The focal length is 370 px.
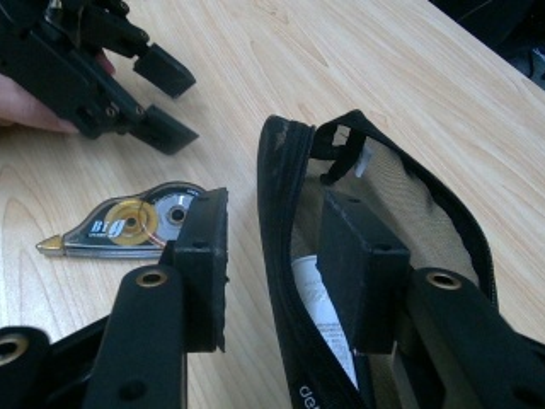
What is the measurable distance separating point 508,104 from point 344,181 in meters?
0.210

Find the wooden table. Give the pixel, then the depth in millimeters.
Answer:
(389, 77), 357 millimeters

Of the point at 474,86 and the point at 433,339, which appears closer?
the point at 433,339

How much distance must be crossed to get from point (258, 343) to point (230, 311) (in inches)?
0.90

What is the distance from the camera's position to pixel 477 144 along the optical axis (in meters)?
0.327

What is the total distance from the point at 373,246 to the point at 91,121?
167 millimetres

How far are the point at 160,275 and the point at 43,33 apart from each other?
158 millimetres

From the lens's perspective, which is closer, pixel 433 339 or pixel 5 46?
pixel 433 339

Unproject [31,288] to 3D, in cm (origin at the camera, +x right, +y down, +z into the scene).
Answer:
(-13.2, 4.6, 19.0)

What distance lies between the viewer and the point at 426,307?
66 millimetres

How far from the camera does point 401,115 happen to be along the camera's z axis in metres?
0.330

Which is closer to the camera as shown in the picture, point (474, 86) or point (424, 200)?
point (424, 200)

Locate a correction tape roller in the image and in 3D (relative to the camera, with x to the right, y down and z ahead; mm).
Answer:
(123,224), at (-86, 11, 207)

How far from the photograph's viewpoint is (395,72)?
36.4 cm

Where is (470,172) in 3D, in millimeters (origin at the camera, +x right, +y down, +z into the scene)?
(155, -25, 306)

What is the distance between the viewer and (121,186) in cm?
23.7

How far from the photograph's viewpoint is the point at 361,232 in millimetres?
81

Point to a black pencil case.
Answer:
(389,183)

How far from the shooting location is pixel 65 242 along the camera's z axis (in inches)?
7.74

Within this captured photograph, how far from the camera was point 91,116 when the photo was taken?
186 millimetres
